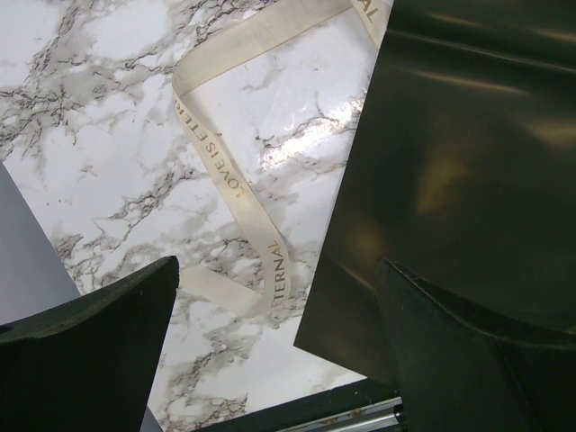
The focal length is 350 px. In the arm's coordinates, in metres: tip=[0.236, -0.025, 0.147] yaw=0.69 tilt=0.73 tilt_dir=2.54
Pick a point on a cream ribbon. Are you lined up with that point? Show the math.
Cream ribbon: at (286, 18)
Where the gripper would land, going straight down: (325, 214)
Error right in the picture ~ -0.029 m
Error up in the picture ~ 0.143 m
Picture right, in the arm's axes = (cos(yaw), sin(yaw)) = (cos(0.69), sin(0.69)) = (0.771, 0.637)
Picture up, in the arm's axes = (-sin(yaw), cos(yaw)) = (-0.637, 0.771)
Move = error right * picture right + error up * picture up = -0.029 * (0.771, 0.637) + 0.143 * (-0.637, 0.771) = (-0.113, 0.092) m
New position = tip + move = (0.236, -0.025) + (-0.113, 0.092) = (0.123, 0.067) m
Length of the move = sqrt((-0.113)**2 + 0.092**2) = 0.146 m
Lined up (within 0.02 m)? 0.146 >= 0.02, so no
